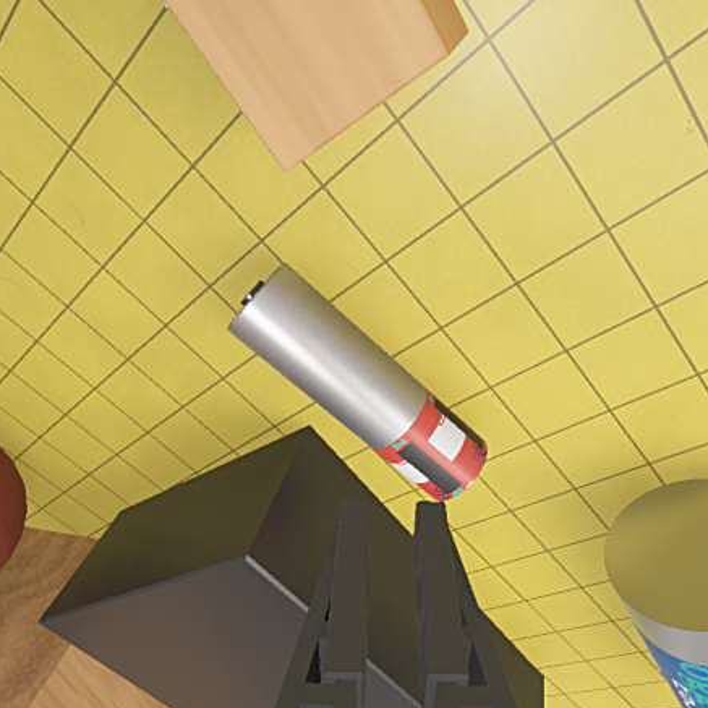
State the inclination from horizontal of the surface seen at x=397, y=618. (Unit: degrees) 90°
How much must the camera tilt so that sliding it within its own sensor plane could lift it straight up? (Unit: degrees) 52°
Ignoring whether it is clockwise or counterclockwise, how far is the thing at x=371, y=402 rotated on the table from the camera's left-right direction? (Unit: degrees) 40°
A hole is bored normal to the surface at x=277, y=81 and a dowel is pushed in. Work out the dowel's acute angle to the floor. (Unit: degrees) 90°
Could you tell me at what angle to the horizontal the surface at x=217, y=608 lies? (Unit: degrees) 0°
